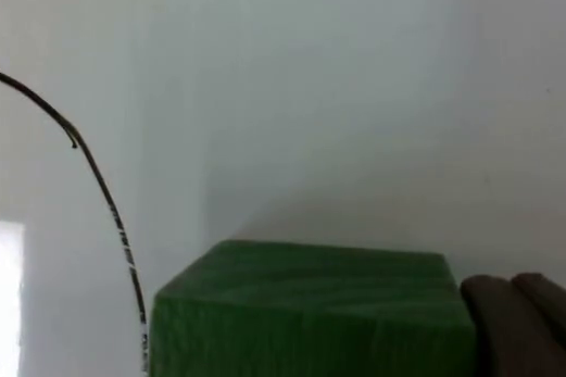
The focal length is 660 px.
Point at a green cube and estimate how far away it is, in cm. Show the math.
Position in the image: (261, 313)
Opposite edges: (152, 313), (467, 313)
Size in the image = 467 - 152 = 315 px
Real size ~ 5.1 cm
Distance from the camera = focal length * real size / size in the image = 660 * 5.1 / 315 = 10.7 cm
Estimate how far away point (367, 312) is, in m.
0.11
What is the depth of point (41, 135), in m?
0.17
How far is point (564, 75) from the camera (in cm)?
14.1
